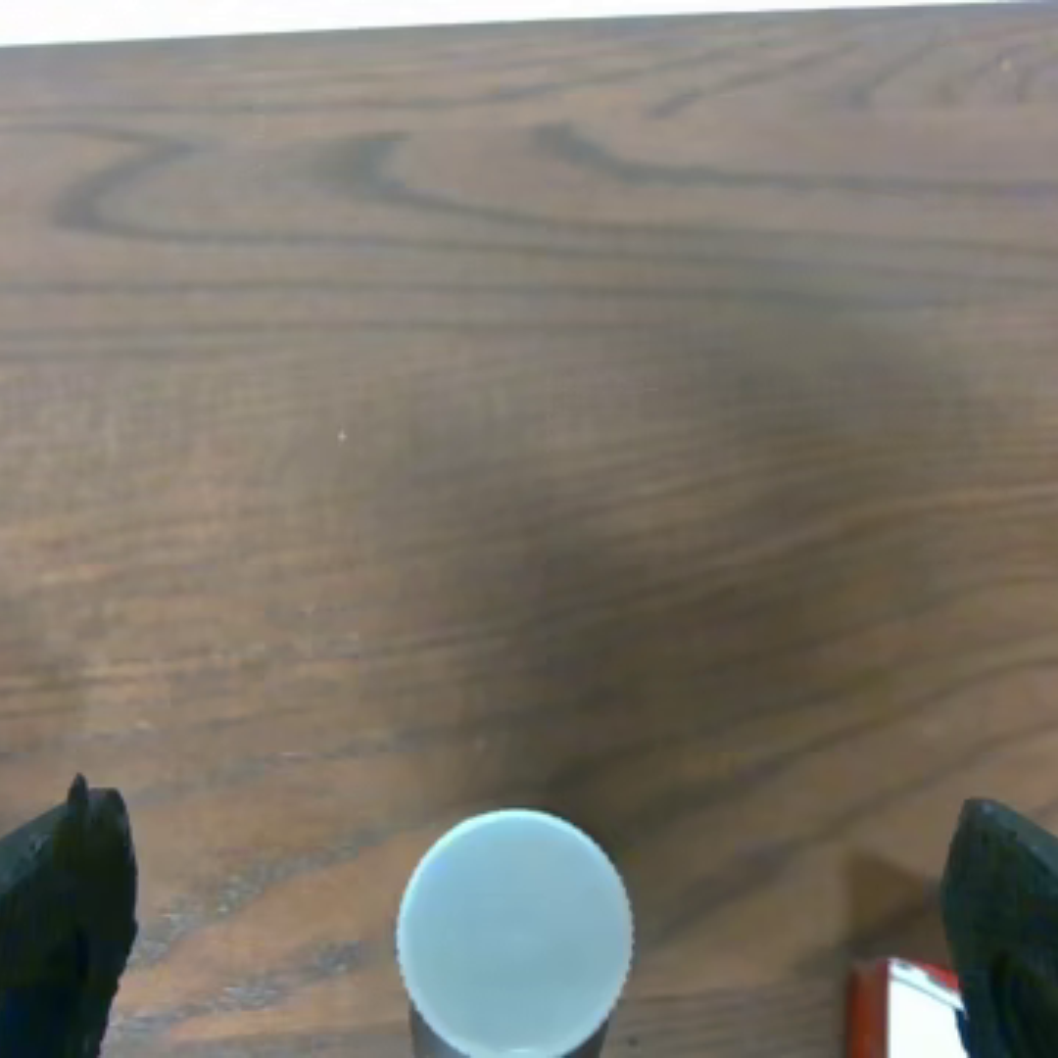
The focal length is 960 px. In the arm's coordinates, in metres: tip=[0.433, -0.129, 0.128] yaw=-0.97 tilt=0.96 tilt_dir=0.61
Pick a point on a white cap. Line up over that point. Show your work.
White cap: pixel (518, 909)
Where the gripper would land: (538, 915)
Offset right in the image ≈ -0.002 m
Offset up in the image ≈ 0.000 m
Image right, in the arm's axes = (cos(yaw), sin(yaw)) = (cos(-0.97), sin(-0.97)) = (0.565, -0.825)
Image up, in the arm's axes = (-sin(yaw), cos(yaw)) = (0.825, 0.565)
Move = offset right * image right + offset up * image up = -0.002 * (0.565, -0.825) + 0.000 * (0.825, 0.565) = (-0.001, 0.002) m
New position = tip + move = (0.433, -0.129) + (-0.001, 0.002) = (0.432, -0.127) m
Distance to move = sqrt((-0.001)^2 + 0.002^2) = 0.002 m
Lined up before the move (within 0.02 m)? 0.002 < 0.02, so yes
